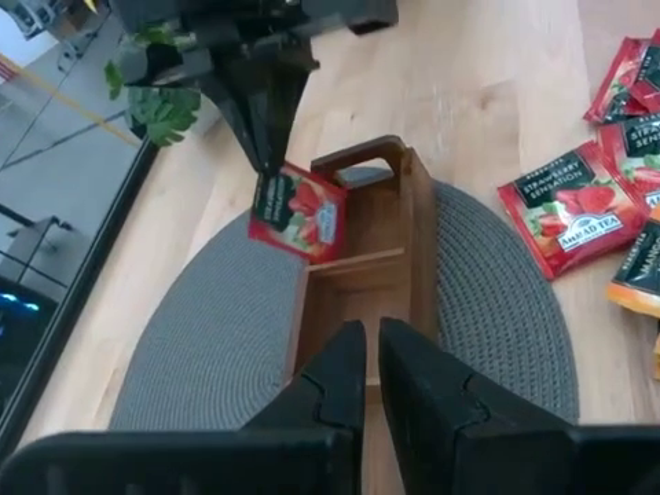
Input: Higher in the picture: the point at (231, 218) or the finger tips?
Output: the point at (231, 218)
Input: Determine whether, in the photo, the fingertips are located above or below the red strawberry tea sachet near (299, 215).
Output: below
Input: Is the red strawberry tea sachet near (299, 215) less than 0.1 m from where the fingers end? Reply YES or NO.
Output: NO
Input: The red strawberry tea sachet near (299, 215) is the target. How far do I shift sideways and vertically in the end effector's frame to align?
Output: left: 0.029 m and down: 0.023 m
